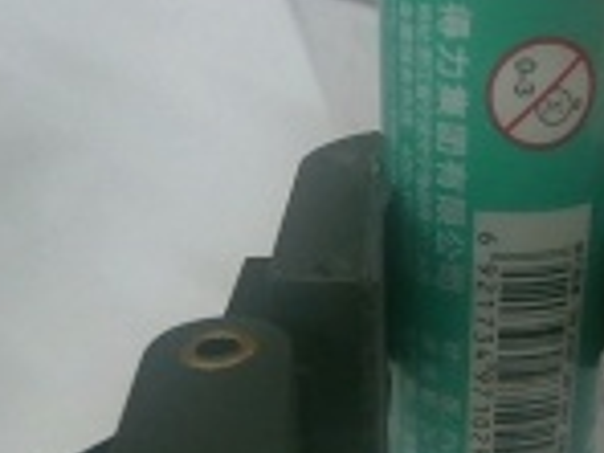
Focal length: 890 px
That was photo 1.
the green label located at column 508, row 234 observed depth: 3 inches
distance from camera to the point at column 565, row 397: 4 inches
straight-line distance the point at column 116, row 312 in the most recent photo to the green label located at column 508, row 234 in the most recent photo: 7 inches
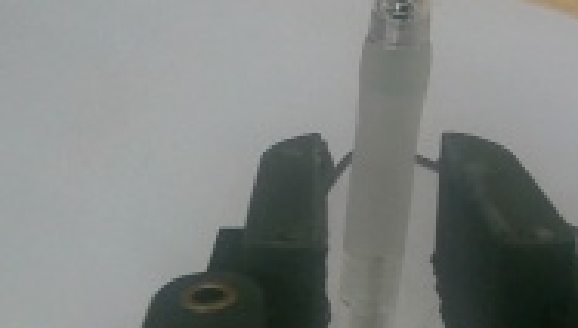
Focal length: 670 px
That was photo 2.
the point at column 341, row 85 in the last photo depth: 11 inches
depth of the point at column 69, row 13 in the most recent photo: 13 inches
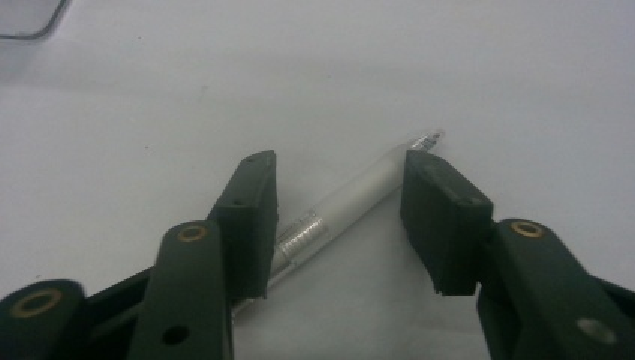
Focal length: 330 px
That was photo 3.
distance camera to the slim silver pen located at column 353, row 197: 4 inches
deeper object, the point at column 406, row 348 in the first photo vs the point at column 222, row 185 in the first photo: The point at column 222, row 185 in the first photo
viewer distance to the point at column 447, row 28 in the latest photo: 6 inches
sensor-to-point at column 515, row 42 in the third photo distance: 6 inches
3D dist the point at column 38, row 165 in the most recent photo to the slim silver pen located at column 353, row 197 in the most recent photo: 4 inches
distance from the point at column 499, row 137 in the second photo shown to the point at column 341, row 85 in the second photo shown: 3 inches
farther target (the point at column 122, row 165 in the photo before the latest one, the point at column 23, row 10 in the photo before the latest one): The point at column 23, row 10 in the photo before the latest one
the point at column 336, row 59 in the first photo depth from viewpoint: 6 inches
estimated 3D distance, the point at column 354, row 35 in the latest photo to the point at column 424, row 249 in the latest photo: 4 inches
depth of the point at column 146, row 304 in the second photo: 9 inches
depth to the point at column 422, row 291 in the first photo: 4 inches
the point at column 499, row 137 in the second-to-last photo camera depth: 10 inches
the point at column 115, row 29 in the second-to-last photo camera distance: 13 inches
